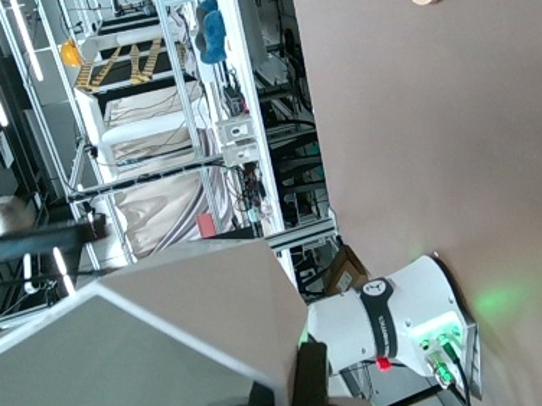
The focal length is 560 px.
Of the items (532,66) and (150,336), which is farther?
(532,66)

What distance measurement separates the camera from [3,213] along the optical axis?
0.25 metres

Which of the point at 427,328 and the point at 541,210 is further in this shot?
the point at 427,328

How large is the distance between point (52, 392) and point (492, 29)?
0.58 m

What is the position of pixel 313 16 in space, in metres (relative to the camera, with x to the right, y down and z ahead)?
(0.099, -0.433, 1.267)

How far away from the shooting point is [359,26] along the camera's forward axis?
0.99m

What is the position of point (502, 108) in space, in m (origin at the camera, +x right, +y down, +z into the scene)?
(0.267, -0.109, 0.615)

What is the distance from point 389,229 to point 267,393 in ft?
3.48

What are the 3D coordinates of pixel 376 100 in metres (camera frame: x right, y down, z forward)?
(0.197, -0.192, 1.015)

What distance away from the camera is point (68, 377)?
0.17 m

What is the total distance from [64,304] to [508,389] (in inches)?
32.22

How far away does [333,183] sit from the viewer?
154.3 cm

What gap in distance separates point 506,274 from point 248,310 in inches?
25.46

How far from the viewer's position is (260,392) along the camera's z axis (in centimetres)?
13.3

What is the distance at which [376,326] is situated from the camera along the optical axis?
0.91 metres

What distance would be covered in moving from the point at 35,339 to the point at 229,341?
2.11 inches

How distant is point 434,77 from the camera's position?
0.76 meters

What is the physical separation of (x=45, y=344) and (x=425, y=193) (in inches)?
32.42

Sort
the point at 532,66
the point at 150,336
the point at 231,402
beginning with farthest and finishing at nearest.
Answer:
the point at 532,66 > the point at 150,336 > the point at 231,402

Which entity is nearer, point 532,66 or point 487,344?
point 532,66

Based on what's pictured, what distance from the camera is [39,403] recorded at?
0.532ft

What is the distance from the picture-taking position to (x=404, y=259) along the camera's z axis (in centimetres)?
113.3

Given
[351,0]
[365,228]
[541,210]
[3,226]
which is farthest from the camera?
[365,228]
